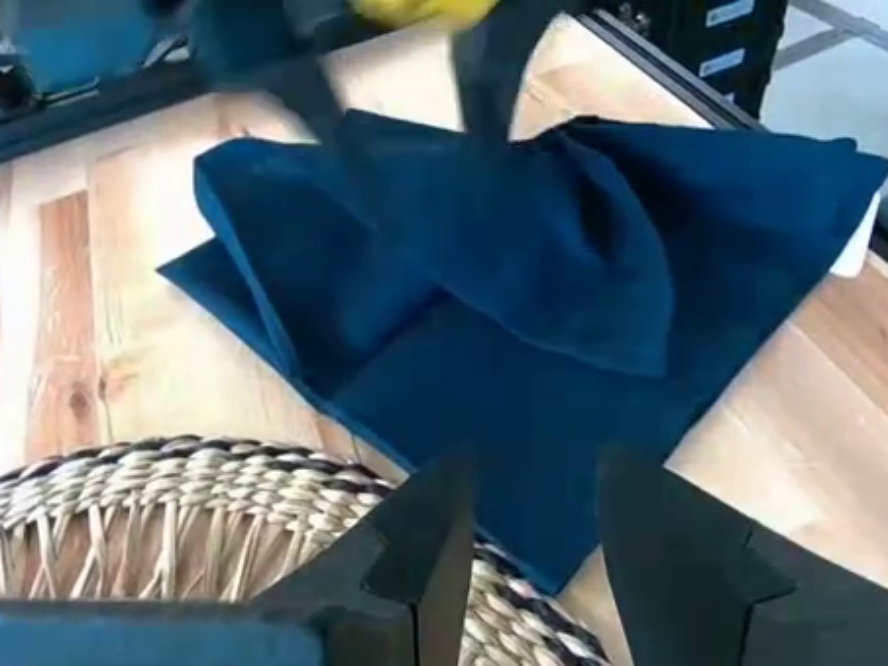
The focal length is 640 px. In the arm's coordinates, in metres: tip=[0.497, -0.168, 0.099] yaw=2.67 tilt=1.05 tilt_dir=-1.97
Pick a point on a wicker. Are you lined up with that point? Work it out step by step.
Wicker: pixel (498, 623)
Going straight down, the gripper lands at: (558, 640)
Offset right in the picture ≈ -0.017 m
Offset up in the picture ≈ 0.006 m
Picture right, in the arm's axes = (cos(yaw), sin(yaw)) = (cos(2.67), sin(2.67)) = (-0.891, 0.454)
Picture up, in the arm's axes = (-sin(yaw), cos(yaw)) = (-0.454, -0.891)
Move = offset right × picture right + offset up × picture up = -0.017 × (-0.891, 0.454) + 0.006 × (-0.454, -0.891) = (0.012, -0.013) m
Target = tip + move = (0.497, -0.168) + (0.012, -0.013) = (0.509, -0.181) m
Distance to move = √(0.012² + (-0.013)²) = 0.018 m
Lined up (within 0.02 m)? 0.018 < 0.02, so yes
